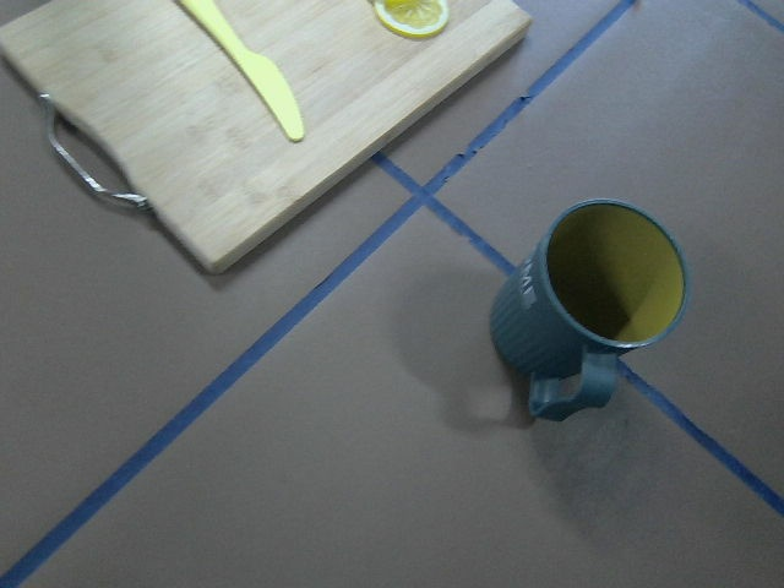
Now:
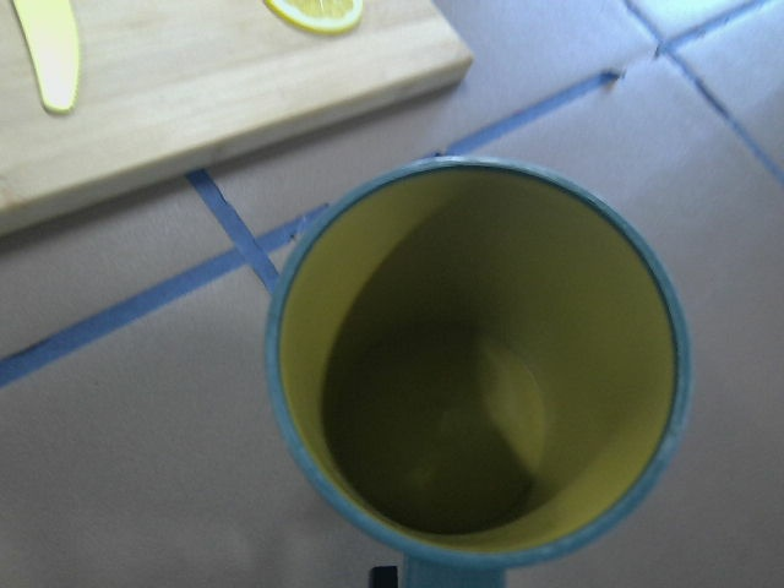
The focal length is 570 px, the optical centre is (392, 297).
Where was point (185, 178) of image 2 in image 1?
[371, 159]
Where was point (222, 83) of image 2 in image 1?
[377, 93]
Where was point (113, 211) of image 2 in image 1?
[341, 191]
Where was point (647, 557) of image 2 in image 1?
[718, 332]
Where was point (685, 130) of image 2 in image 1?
[707, 21]
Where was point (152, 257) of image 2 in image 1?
[372, 213]
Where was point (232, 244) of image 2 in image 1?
[410, 194]
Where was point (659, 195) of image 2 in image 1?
[693, 81]
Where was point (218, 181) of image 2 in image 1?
[389, 156]
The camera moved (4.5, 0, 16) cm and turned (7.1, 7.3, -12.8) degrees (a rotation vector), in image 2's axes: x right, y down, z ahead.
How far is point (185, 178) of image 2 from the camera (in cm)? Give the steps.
In image 1: (371, 159)
Lens distortion: small
Without the rotation = (371, 159) rotated by (-7.1, -7.3, 12.8) degrees = (322, 221)
Disparity in x = 322 - 185 = 137 px
Pixels from centre = 322 - 392 = -70 px
Depth = (focal length * move right - pixels from centre * move ahead) / disparity = (570 * 4.5 - (-70) * 16) / 137 = (2565 - (-1120)) / 137 = 3685 / 137 = 26.9 cm
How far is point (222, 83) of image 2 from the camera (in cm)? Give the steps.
In image 1: (377, 93)
Lens distortion: small
Without the rotation = (377, 93) rotated by (-7.1, -7.3, 12.8) degrees = (343, 162)
Disparity in x = 343 - 222 = 121 px
Pixels from centre = 343 - 392 = -49 px
Depth = (focal length * move right - pixels from centre * move ahead) / disparity = (570 * 4.5 - (-49) * 16) / 121 = (2565 - (-784)) / 121 = 3349 / 121 = 27.7 cm
